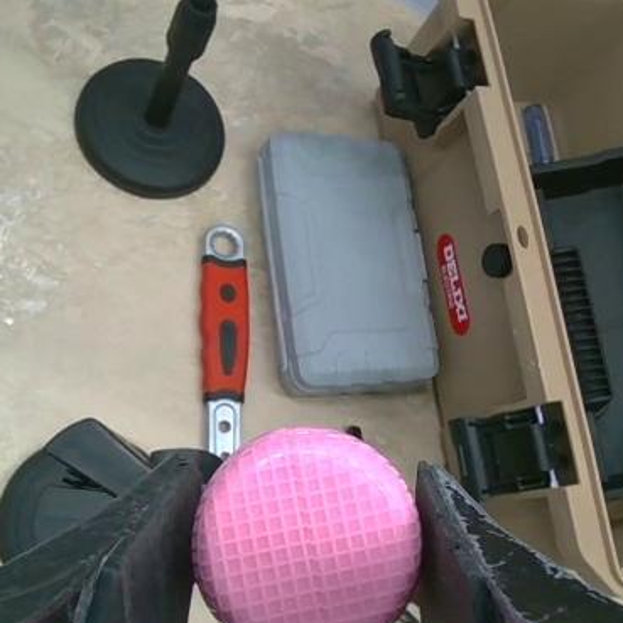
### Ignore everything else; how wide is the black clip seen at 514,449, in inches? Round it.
2 inches

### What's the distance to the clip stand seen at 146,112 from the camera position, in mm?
521 millimetres

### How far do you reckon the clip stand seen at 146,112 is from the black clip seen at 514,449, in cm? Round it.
35 centimetres

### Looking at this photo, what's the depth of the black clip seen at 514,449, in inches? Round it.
18 inches

